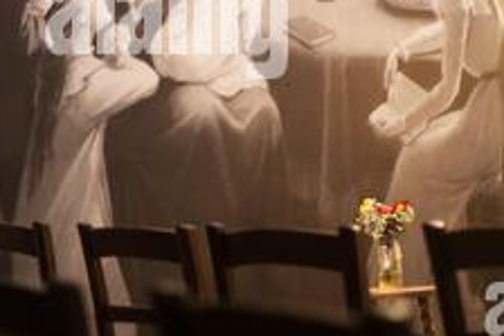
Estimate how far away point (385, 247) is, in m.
5.87
